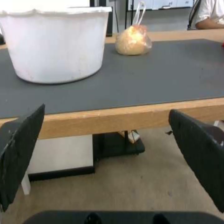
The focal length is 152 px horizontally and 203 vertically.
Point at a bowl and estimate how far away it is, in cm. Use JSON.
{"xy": [53, 43], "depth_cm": 25.6}
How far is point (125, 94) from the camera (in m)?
0.27
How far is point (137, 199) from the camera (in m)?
1.01
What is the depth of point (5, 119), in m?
0.22
